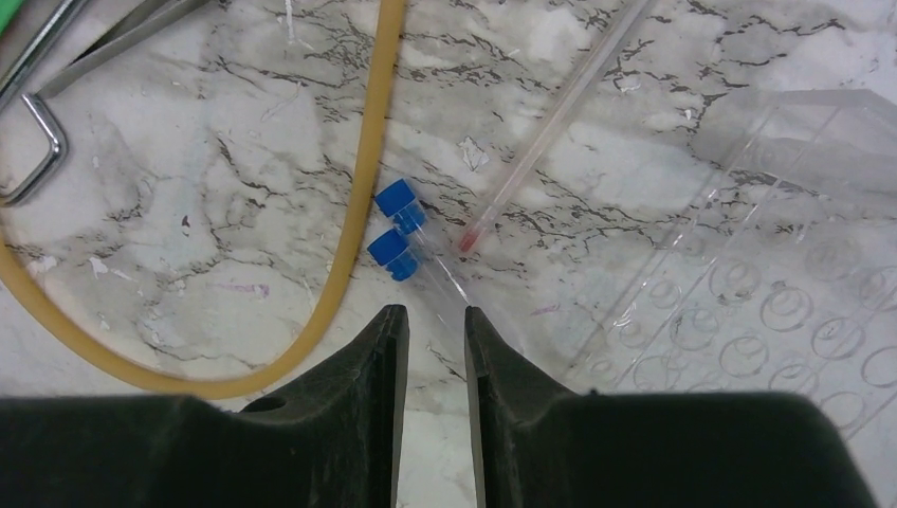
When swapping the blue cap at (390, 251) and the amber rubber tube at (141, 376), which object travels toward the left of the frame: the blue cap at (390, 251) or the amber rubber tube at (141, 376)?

the blue cap

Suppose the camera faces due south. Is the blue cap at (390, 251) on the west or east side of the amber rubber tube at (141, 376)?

west

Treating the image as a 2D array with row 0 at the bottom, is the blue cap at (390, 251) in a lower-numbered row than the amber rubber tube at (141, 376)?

no

